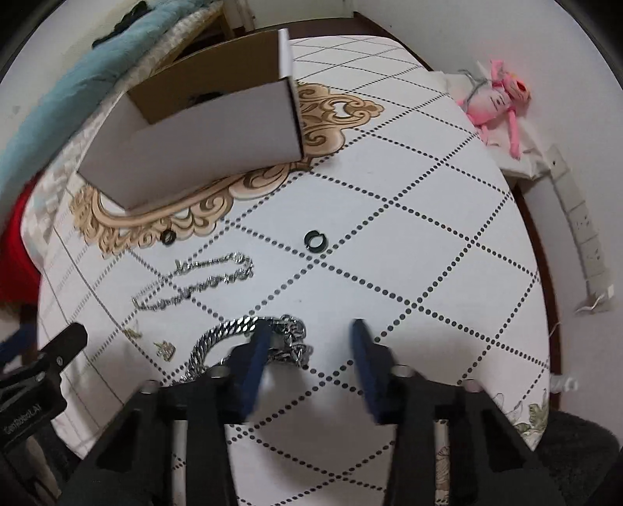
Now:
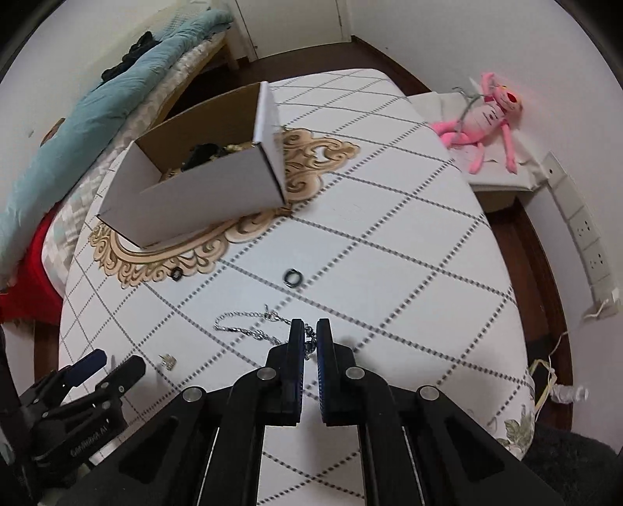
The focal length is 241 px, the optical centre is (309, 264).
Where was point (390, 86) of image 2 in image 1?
[408, 54]
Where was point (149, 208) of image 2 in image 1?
[138, 158]
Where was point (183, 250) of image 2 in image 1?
[176, 209]
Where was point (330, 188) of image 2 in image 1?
[353, 144]
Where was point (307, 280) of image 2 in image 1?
[333, 244]
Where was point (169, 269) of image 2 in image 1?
[159, 232]
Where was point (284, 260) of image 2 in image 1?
[303, 220]
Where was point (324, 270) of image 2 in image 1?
[353, 233]
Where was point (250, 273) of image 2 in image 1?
[261, 235]
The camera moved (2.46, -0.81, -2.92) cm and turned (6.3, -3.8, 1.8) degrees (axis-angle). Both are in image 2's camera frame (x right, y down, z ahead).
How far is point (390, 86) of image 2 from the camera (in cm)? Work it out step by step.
Match in image 1: (408, 54)
Lens distortion: too large to triangulate
Depth by eye ≈ 26.1 cm
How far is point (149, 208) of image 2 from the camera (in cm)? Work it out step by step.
Match in image 1: (138, 158)
Lens distortion: too large to triangulate
Depth by eye ≈ 16.9 cm
